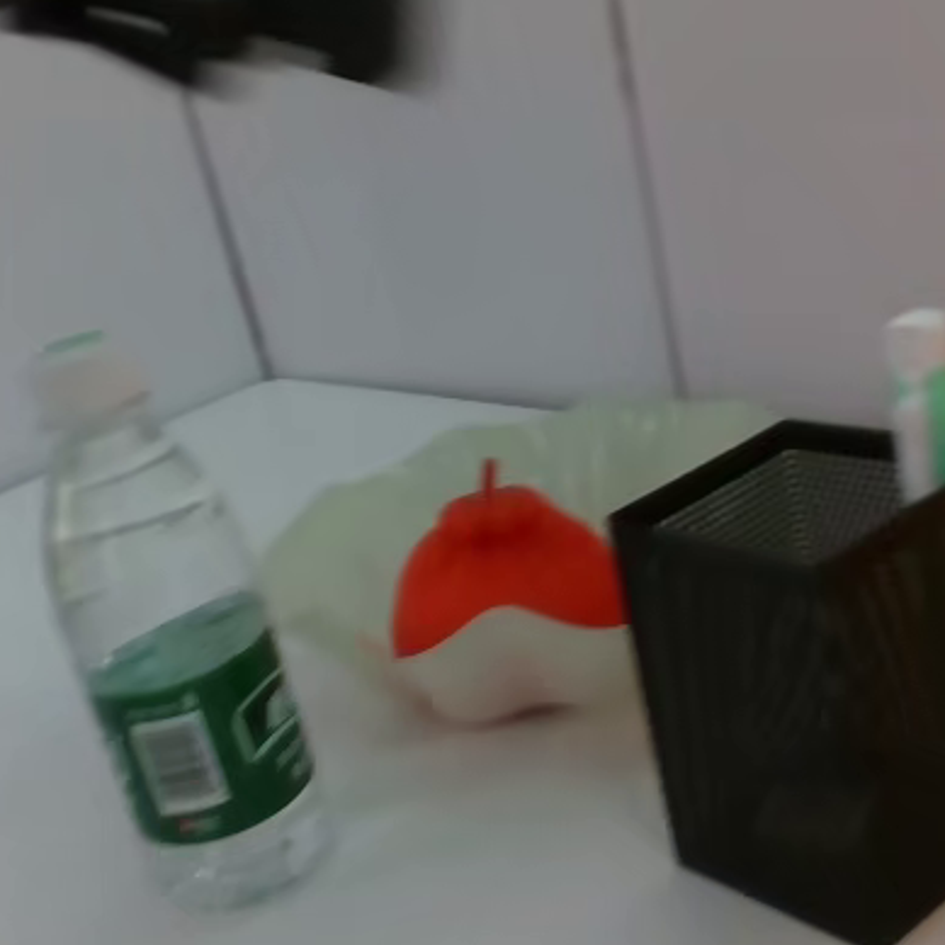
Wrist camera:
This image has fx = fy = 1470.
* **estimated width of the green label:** 5.5 centimetres.
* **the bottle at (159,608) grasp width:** 5.6 centimetres.
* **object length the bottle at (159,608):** 17.8 centimetres.
